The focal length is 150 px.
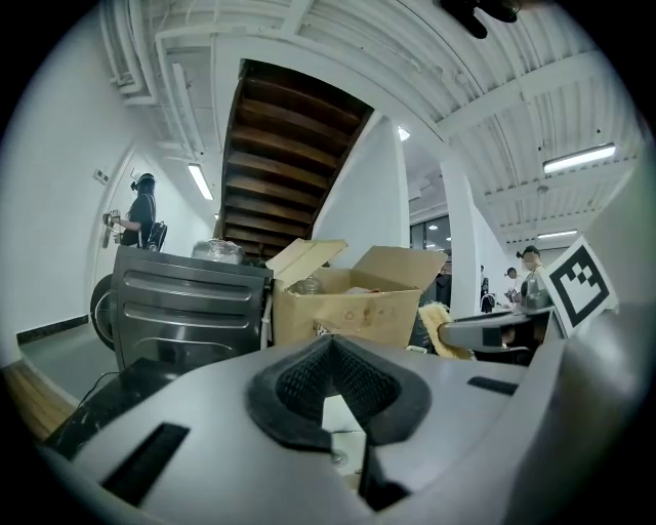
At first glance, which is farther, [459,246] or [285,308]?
[459,246]

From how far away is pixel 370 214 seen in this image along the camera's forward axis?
1.246m

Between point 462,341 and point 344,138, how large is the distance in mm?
1903

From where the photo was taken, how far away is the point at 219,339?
1.308ft

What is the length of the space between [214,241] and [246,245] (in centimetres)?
105.5

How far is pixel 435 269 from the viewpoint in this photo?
626 millimetres

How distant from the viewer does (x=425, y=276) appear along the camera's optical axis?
2.070ft

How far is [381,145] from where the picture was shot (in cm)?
119.3

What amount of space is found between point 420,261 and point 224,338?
891 millimetres

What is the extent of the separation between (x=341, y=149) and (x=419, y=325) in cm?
188.0

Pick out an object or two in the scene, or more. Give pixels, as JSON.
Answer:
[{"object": "grey metal appliance", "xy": [185, 308]}]

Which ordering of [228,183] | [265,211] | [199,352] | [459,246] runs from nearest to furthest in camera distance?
[199,352] → [459,246] → [228,183] → [265,211]

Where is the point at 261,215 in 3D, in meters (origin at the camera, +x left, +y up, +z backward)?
(0.943, 0.631, -2.049)

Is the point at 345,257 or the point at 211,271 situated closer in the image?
the point at 211,271

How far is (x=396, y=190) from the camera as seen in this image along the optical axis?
100.7 centimetres

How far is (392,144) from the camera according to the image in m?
1.076

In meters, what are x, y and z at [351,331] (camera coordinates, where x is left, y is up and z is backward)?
(-0.071, -0.224, -0.455)

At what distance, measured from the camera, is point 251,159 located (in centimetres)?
142.0
